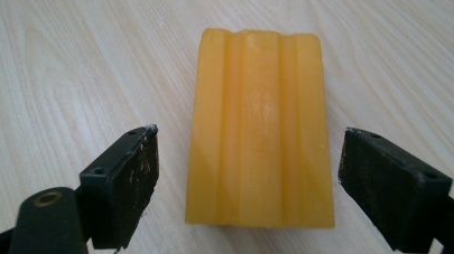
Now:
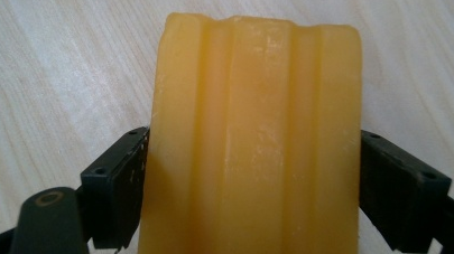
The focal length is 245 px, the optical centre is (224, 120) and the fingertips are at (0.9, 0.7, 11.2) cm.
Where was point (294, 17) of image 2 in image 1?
[279, 31]
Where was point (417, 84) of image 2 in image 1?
[365, 76]
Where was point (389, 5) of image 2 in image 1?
[341, 29]
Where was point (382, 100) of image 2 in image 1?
[343, 87]
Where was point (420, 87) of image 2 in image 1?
[368, 78]
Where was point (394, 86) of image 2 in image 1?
[350, 78]
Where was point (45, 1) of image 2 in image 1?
[115, 30]
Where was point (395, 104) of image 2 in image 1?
[352, 89]
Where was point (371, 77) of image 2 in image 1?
[334, 72]
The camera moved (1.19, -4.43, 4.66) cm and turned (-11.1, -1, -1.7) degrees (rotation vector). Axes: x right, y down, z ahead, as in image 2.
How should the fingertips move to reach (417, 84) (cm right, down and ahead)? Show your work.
In image 1: (365, 76)
Lens distortion: small
With the camera's turn undone = (365, 76) rotated by (11.1, 1, 1.7) degrees = (381, 28)
Disparity in y = 28 - 84 = -56 px
Pixels from centre = 28 - 120 = -92 px
Depth = (focal length · move down - pixels from centre · move ahead) / disparity = (245 · (-4.43) - (-92) · 4.66) / (-56) = (-1085.35 - (-428.72)) / (-56) = -656.63 / (-56) = 11.7 cm
Right of the camera = (x - centre x) · depth / focal length = (417 - 224) · 11.7 / 245 = 9.2 cm
Down from the camera = (y - centre y) · depth / focal length = (84 - 120) · 11.7 / 245 = -1.7 cm
Offset = (right, down, depth) - fingertips = (9.2, -1.7, 11.7) - (0.9, 0.7, 11.2) = (8.3, -2.4, 0.5) cm
If I closed now, would that point be between the fingertips? no
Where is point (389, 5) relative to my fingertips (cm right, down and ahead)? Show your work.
In image 1: (341, 29)
Lens distortion: small
With the camera's turn undone = (341, 29) rotated by (11.1, 1, 1.7) degrees = (362, -27)
Disparity in y = -27 - 5 = -32 px
Pixels from centre = -27 - 120 = -147 px
Depth = (focal length · move down - pixels from centre · move ahead) / disparity = (245 · (-4.43) - (-147) · 4.66) / (-32) = (-1085.35 - (-685.02)) / (-32) = -400.33 / (-32) = 12.5 cm
Right of the camera ≈ 8.6 cm
Down from the camera ≈ -6.0 cm
Offset = (right, down, depth) - fingertips = (8.6, -6.0, 12.5) - (0.9, 0.7, 11.2) = (7.7, -6.7, 1.3) cm
If I closed now, would that point be between the fingertips? no
